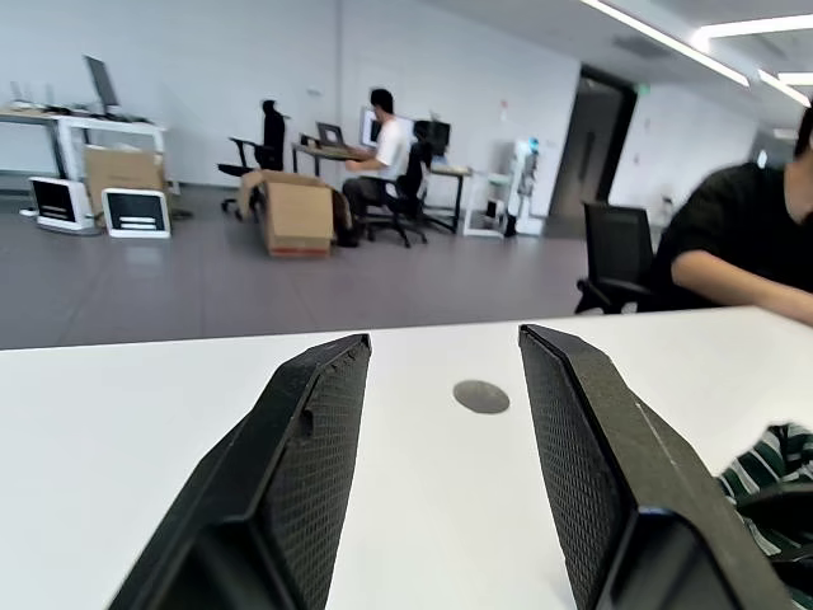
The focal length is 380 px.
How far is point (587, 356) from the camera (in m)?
0.07
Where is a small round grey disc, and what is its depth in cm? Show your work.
Pixel: (480, 397)
Endpoints: (455, 397), (507, 397)
Span in the image = 507 − 455 = 52 px
True span ≈ 5.5 cm
Distance = focal length × true span ÷ span in the image = 380 × 5.5 ÷ 52 = 40.2 cm
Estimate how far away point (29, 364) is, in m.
0.35
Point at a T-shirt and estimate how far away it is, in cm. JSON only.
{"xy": [734, 219], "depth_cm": 91.2}
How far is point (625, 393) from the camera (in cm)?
6.4
